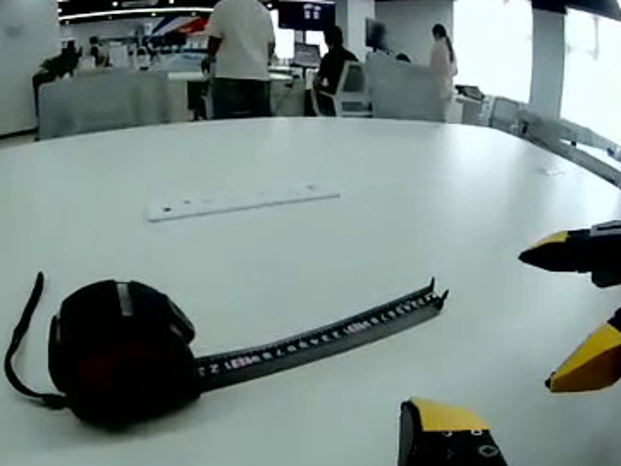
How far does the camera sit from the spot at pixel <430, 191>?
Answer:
64.5 cm
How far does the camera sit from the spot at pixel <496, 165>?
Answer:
93.7 cm
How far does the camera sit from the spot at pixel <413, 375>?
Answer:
26.1 cm
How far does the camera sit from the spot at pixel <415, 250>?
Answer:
44.1 cm
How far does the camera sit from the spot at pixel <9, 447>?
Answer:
13.6 cm
